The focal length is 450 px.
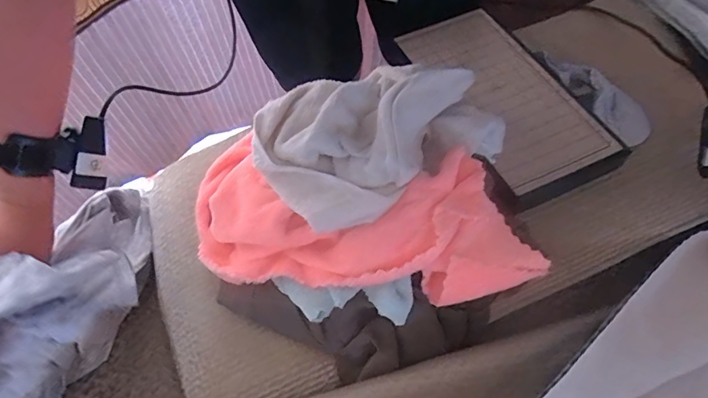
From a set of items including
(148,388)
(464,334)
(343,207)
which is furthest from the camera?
(148,388)

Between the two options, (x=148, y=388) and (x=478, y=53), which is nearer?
(x=148, y=388)

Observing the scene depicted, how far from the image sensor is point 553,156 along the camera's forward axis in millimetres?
483

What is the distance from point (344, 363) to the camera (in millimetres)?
435

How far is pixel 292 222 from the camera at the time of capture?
401 millimetres

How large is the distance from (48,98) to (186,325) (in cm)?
24.3

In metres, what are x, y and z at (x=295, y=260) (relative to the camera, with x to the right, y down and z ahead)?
(-0.053, 0.056, 0.409)

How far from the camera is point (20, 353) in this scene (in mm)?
404

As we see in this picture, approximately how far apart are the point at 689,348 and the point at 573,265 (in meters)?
0.14

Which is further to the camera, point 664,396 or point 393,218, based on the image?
point 664,396

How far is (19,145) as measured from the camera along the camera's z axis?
0.38 metres

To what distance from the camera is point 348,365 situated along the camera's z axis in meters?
0.43

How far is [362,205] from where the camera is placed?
38.9cm

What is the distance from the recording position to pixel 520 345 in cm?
44.8

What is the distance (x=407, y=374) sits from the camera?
1.394 feet

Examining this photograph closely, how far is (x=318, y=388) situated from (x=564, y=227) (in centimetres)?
30.4

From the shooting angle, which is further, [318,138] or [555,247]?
[555,247]

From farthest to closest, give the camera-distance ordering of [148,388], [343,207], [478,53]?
[478,53] > [148,388] > [343,207]

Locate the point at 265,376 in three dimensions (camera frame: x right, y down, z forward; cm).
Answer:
(-8.5, 17.0, 43.4)

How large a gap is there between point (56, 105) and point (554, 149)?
19.08 inches

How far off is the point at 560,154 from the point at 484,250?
15.7cm

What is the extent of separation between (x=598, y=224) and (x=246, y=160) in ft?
1.23

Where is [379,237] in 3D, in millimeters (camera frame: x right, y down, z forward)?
(22, 33, 398)
